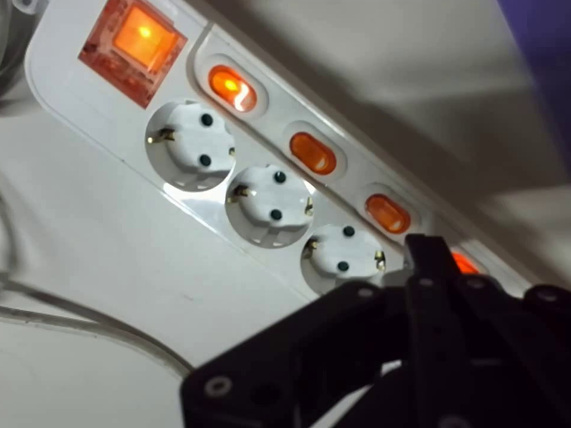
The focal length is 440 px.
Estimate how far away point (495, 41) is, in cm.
19.9
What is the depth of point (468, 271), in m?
0.196
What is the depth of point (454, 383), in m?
0.079
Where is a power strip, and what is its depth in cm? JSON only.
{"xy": [204, 146], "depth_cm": 20.4}
